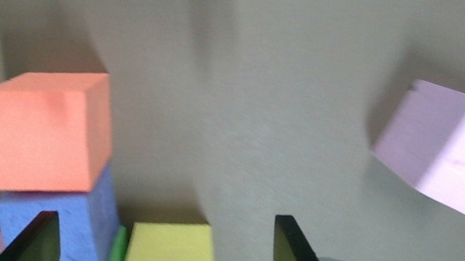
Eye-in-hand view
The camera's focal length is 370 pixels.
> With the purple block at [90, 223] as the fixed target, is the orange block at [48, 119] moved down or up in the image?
Down.
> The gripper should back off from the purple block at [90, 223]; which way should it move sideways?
Right.
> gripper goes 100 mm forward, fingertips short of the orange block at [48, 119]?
No.
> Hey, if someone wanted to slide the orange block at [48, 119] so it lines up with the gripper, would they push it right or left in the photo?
Right.
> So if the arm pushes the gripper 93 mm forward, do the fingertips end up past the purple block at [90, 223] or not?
Yes.
